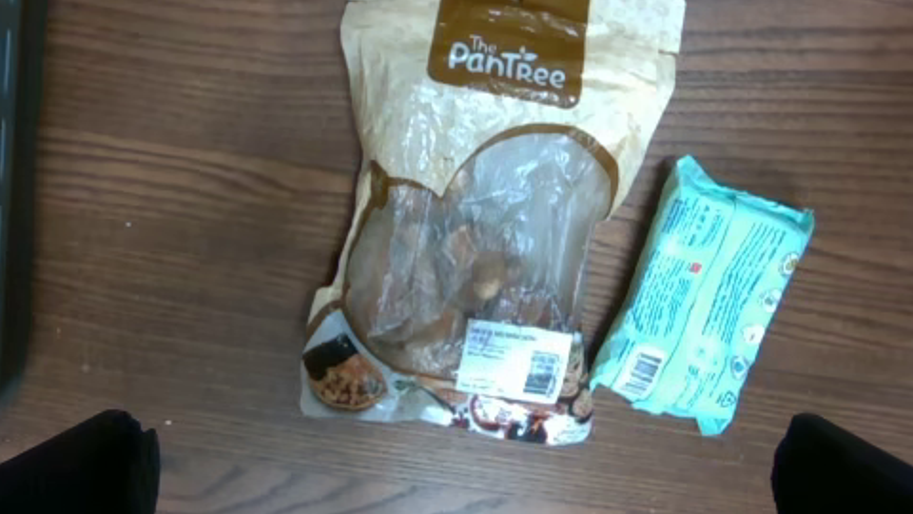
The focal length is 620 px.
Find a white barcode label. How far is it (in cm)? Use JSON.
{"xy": [640, 374], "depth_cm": 30.4}
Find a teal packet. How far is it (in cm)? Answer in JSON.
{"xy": [729, 238], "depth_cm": 29.2}
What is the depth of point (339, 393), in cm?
29.8
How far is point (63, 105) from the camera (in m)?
0.30
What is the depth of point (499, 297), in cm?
28.7
